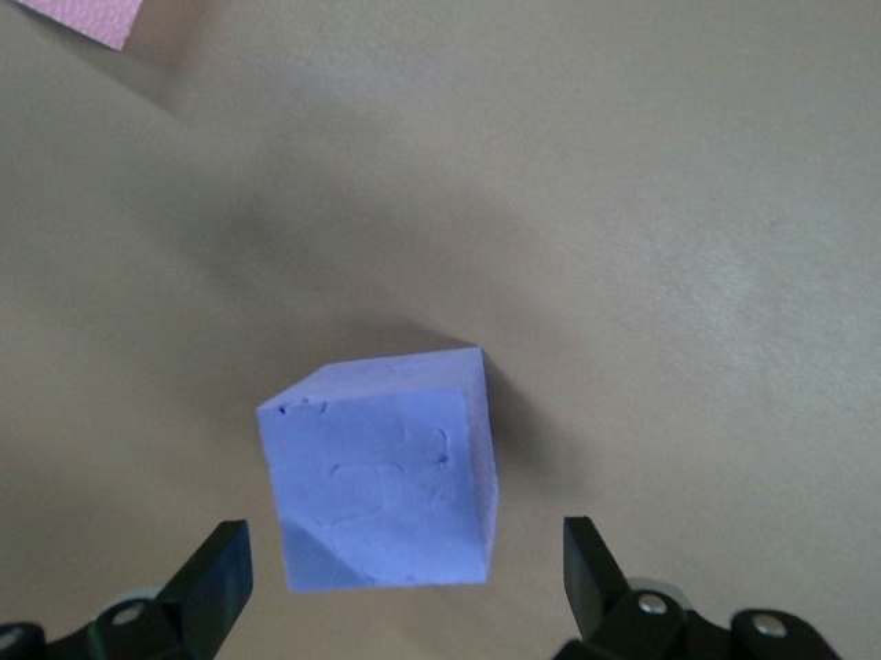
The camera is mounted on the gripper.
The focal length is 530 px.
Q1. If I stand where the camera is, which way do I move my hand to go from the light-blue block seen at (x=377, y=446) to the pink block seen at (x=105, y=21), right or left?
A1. left

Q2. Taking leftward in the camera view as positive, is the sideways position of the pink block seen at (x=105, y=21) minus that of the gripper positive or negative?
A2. positive

